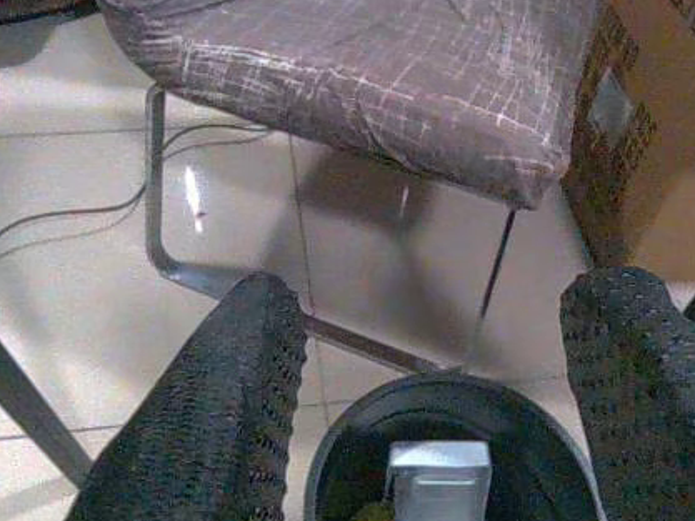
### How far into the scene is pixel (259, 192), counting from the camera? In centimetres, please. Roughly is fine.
109 centimetres

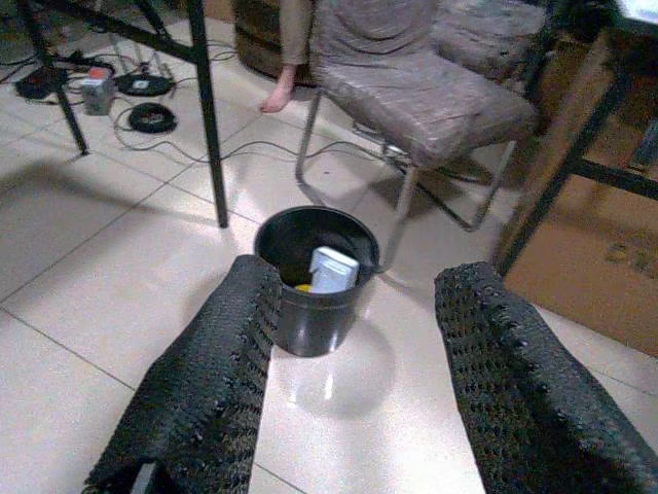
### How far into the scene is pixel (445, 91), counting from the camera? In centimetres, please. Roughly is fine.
101 centimetres

